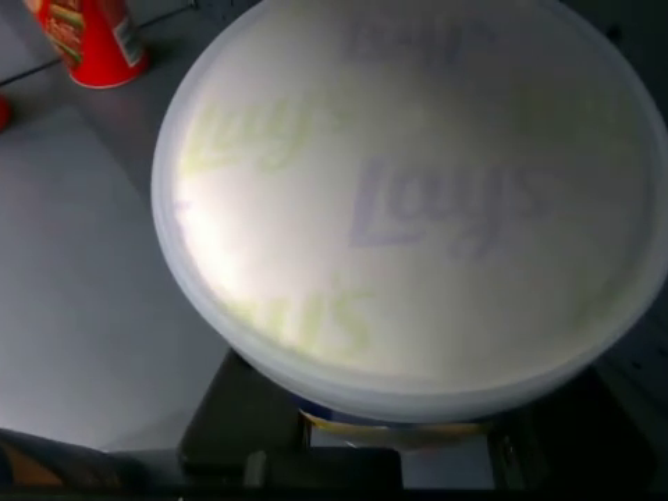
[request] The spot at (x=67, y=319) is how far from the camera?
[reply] 11.0 inches
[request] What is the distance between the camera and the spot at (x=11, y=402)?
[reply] 9.9 inches
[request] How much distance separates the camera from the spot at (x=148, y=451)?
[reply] 9.4 inches
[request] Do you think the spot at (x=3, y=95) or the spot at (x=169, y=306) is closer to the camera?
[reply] the spot at (x=169, y=306)
